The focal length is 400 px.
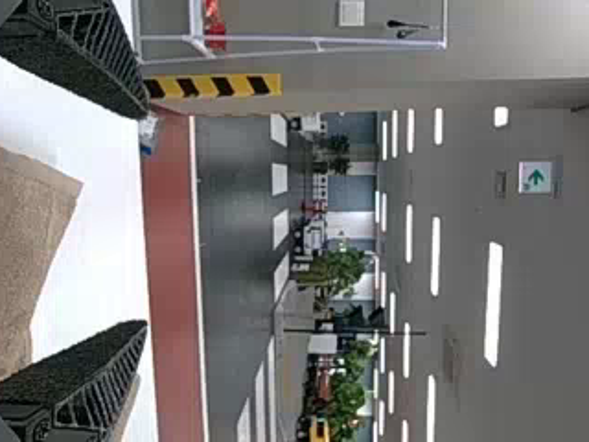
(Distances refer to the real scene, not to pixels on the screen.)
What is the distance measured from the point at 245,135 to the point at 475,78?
3.300 m

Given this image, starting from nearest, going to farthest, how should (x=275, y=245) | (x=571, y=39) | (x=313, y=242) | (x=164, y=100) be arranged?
(x=571, y=39), (x=164, y=100), (x=275, y=245), (x=313, y=242)

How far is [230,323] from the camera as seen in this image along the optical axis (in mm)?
4145

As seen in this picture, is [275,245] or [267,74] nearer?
[267,74]

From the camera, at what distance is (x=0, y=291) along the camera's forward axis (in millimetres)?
320

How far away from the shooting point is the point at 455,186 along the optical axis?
5.339 m

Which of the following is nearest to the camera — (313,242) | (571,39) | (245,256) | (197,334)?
(571,39)

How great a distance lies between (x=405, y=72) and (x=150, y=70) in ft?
4.288

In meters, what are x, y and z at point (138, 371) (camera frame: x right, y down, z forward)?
(-0.224, 0.217, 0.580)

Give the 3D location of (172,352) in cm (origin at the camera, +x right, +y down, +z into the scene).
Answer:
(-82.3, 88.8, 270.6)

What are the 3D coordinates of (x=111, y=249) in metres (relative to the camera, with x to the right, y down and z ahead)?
(-0.236, 0.037, 0.519)

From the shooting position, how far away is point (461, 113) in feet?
16.497

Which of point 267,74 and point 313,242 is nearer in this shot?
point 267,74

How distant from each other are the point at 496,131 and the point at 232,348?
11.450 ft

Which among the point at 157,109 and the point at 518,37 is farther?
the point at 157,109

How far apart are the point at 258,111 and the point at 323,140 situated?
27.201 ft

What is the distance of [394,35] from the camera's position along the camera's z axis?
6.401 feet

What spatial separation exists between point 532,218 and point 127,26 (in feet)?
11.286

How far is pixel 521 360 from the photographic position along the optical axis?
132.95 inches

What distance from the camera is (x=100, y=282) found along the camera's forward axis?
497 mm

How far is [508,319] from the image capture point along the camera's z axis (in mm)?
3648

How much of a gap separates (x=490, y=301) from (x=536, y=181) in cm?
166.4

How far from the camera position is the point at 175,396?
2.748 m
